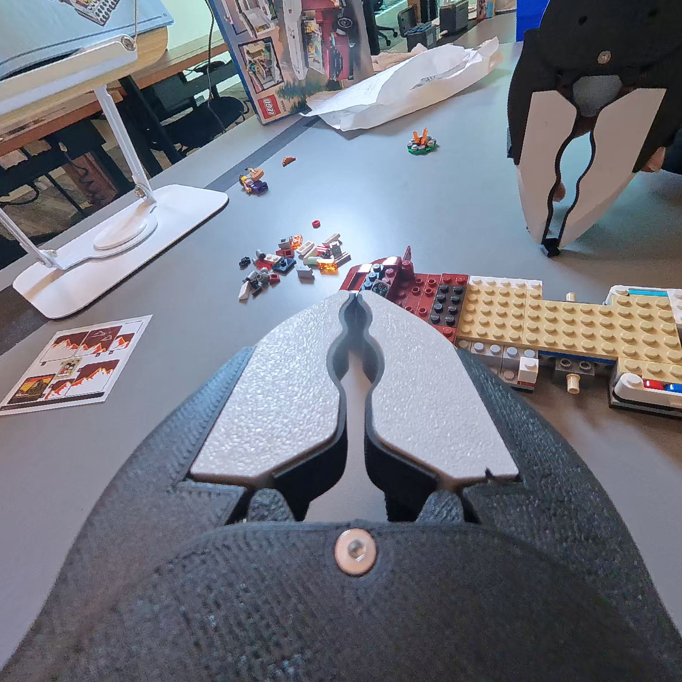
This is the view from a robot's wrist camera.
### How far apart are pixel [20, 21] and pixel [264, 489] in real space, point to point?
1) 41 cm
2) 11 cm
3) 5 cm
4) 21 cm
1

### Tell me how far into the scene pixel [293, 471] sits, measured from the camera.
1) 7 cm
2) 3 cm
1

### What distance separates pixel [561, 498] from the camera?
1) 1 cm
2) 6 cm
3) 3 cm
2

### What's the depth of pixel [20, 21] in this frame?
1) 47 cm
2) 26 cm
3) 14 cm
2

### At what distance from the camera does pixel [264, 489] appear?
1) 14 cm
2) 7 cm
2

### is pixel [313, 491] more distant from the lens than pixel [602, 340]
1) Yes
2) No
2

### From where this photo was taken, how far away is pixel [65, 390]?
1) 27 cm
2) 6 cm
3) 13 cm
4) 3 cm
1

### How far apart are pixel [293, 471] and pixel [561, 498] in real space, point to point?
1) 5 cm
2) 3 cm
1

